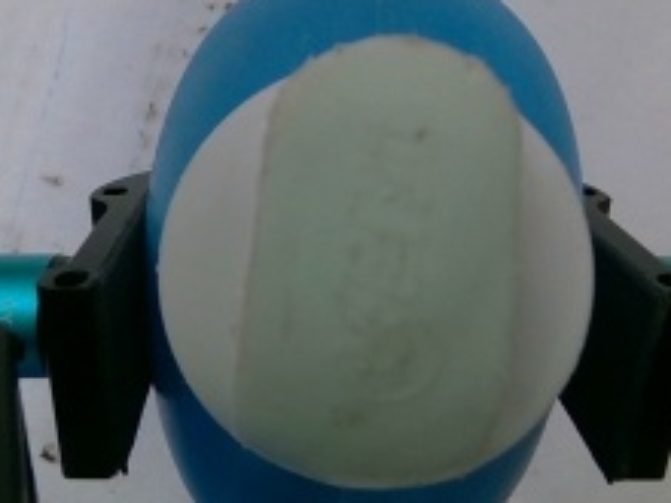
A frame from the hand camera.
Prompt: Is pixel (38, 245) less than 10 centimeters away from where the picture was taken?
Response: No

Prompt: depth of pixel (642, 367)
Report lengths in cm.
Response: 8.5 centimeters

Prompt: Depth reading at pixel (327, 135) (cm)?
Response: 6.5 centimeters

Prompt: What distance separates pixel (404, 391) from the camera (cm)?
Response: 6.9 centimeters

Prompt: Range to pixel (1, 68) (cm)?
Response: 23.4 centimeters

Prompt: Camera-to-pixel (385, 254) range (cm)?
Response: 6.7 centimeters

Prompt: How far from the camera would you say pixel (215, 303) is (cm)?
Response: 7.0 centimeters

